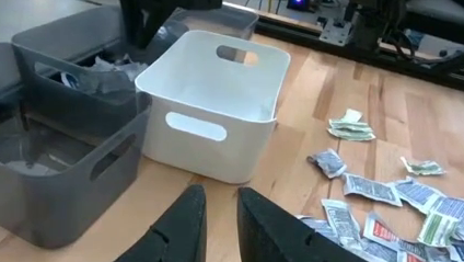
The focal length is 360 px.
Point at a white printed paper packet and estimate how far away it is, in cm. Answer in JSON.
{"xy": [378, 191], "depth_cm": 38.1}
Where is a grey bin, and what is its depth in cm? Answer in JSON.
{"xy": [18, 145], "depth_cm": 37.7}
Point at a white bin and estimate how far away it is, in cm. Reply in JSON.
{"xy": [215, 93], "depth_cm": 50.8}
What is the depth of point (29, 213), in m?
0.255
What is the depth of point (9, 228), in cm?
28.3
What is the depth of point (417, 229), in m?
0.344
